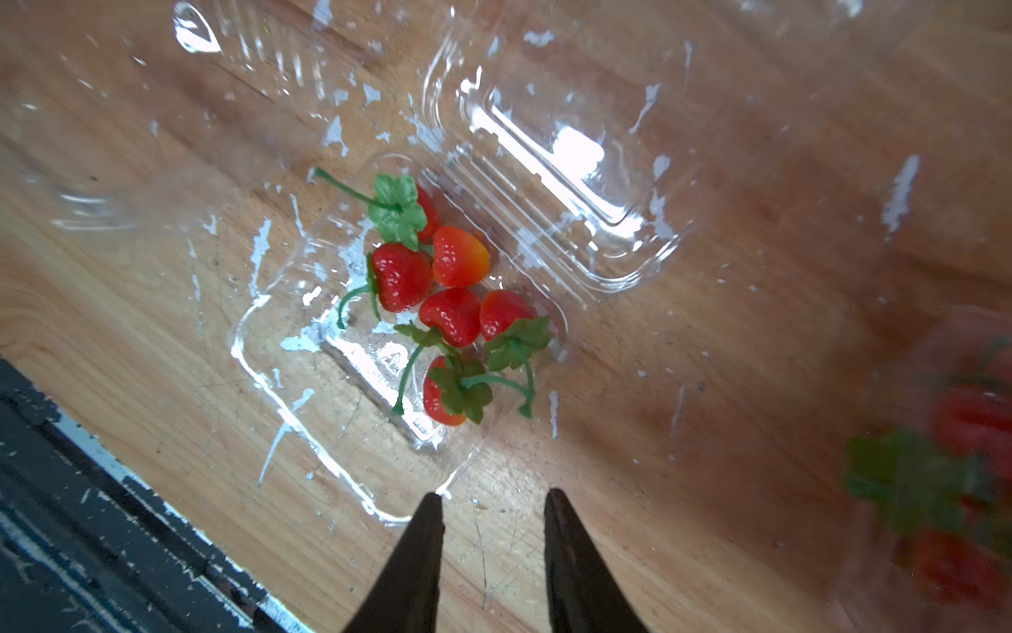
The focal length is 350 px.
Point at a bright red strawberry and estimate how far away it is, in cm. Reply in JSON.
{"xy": [461, 262], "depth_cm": 13.8}
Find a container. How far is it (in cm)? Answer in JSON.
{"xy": [883, 601], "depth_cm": 14.1}
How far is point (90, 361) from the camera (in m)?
0.177
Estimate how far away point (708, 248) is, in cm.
14.7
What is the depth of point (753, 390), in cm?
14.5
